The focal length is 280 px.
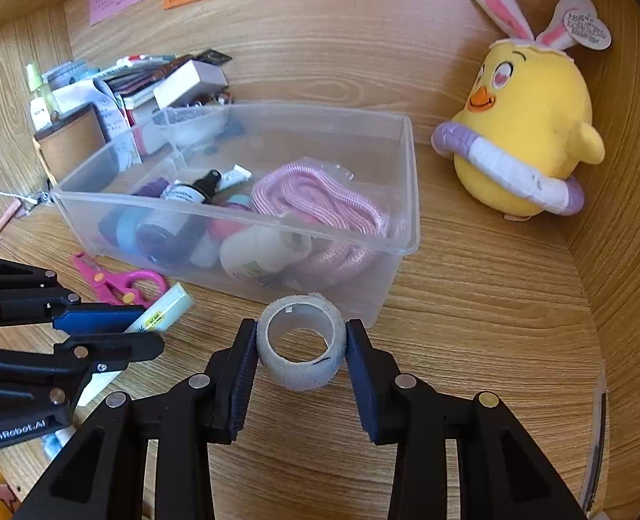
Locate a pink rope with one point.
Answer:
(319, 202)

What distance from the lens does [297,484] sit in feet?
0.34

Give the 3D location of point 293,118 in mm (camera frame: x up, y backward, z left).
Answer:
(127, -230, 22)

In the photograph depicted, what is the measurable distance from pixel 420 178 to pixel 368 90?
0.438 feet

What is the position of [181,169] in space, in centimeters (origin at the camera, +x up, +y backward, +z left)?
(10.6, -28.9, 15.9)

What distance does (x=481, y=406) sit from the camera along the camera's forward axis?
64 mm

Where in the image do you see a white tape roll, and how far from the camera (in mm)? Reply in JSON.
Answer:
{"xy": [305, 374], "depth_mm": 102}

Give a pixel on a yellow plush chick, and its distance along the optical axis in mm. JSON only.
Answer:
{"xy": [524, 138], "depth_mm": 159}

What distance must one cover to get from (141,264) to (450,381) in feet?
0.74

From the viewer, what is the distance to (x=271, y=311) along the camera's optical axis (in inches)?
4.61

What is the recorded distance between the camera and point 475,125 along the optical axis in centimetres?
19.2

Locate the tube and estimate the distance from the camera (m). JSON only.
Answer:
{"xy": [168, 308], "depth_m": 0.134}

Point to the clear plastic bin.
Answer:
[410,184]

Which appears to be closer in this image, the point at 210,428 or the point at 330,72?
the point at 210,428

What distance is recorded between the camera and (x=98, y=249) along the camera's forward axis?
19.2 cm

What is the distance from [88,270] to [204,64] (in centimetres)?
27.8

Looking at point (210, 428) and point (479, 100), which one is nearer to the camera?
point (210, 428)

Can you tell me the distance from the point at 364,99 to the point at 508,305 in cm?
28.6

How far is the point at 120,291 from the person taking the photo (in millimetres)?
169

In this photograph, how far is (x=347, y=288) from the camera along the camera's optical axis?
0.14 metres

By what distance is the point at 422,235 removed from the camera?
220mm
